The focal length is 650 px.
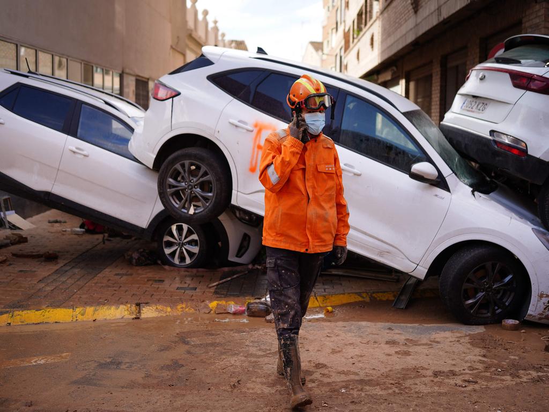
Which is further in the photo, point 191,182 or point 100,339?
point 191,182

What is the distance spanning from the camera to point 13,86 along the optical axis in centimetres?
760

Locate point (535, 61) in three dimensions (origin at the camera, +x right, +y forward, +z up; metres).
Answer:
(2.44, 6.05, 1.35)

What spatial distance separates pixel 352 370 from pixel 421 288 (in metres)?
2.80

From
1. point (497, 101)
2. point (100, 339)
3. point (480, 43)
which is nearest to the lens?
point (100, 339)

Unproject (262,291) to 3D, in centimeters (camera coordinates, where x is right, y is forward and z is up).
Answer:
(-12, 686, -91)

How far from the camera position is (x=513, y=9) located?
1066 cm

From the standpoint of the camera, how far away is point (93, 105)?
7609mm

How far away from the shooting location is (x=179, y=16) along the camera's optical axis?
97.6 feet

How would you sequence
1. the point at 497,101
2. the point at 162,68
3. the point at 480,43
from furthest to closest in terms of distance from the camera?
the point at 162,68 → the point at 480,43 → the point at 497,101

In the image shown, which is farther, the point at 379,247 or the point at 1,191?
the point at 1,191

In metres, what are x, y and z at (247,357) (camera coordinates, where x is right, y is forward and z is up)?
(-0.20, 4.84, -1.13)

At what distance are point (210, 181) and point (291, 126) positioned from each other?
2.80 meters

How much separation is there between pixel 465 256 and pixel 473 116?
155 centimetres

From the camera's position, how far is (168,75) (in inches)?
276

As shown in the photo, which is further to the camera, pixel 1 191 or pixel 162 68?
pixel 162 68

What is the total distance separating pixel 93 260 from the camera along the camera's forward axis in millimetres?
7859

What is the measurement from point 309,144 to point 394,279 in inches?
147

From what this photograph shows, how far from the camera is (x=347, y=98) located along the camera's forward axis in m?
6.39

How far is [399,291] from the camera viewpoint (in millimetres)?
7000

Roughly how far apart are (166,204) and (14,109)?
2.31 meters

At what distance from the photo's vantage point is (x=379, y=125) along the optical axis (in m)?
6.24

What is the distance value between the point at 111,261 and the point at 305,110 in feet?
15.3
